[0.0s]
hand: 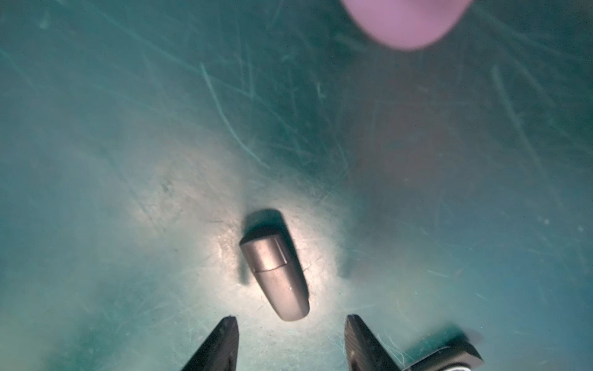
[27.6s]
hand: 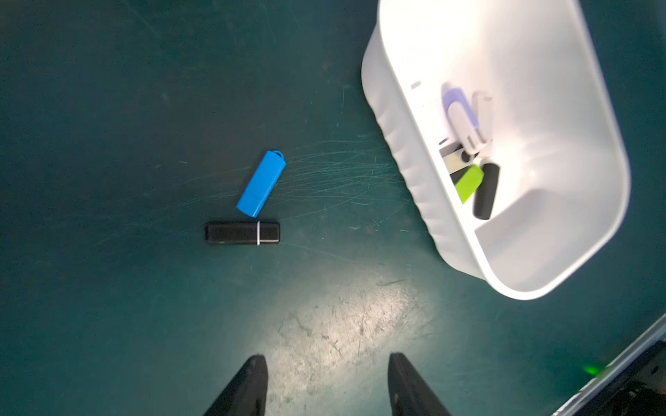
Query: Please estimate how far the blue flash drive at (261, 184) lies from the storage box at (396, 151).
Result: 4.5 in
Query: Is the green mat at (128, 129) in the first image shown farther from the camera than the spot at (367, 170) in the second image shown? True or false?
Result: False
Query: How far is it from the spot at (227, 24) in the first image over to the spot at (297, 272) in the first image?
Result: 3.6 in
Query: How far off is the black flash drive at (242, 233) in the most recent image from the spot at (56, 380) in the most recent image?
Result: 6.3 in
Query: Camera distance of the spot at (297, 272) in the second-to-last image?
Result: 3.9 in
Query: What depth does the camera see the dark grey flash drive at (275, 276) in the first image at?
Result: 3.6 in
